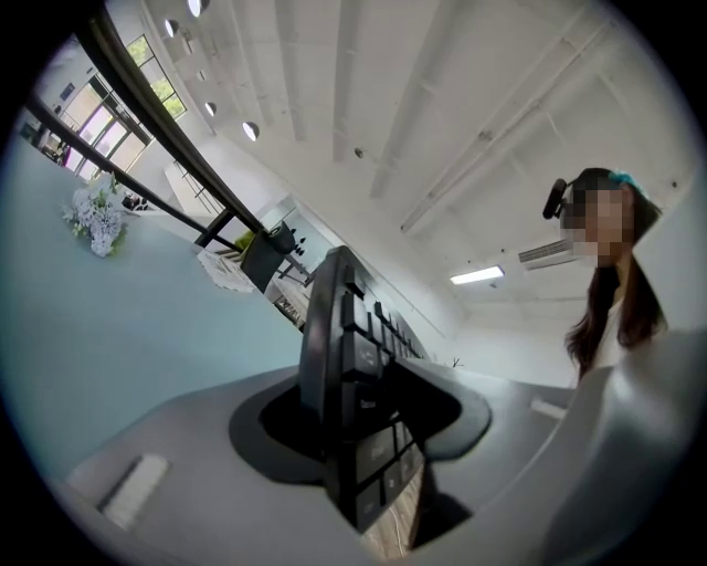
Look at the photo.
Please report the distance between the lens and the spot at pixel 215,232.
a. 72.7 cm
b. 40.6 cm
a
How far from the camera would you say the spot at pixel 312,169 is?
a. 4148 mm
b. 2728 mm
a
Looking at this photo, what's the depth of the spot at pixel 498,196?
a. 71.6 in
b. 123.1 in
a
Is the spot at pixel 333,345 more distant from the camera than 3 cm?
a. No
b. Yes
b
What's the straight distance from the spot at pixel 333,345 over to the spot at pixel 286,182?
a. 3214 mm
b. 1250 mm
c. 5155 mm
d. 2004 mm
c
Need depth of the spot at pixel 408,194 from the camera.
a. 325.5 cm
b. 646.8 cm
a
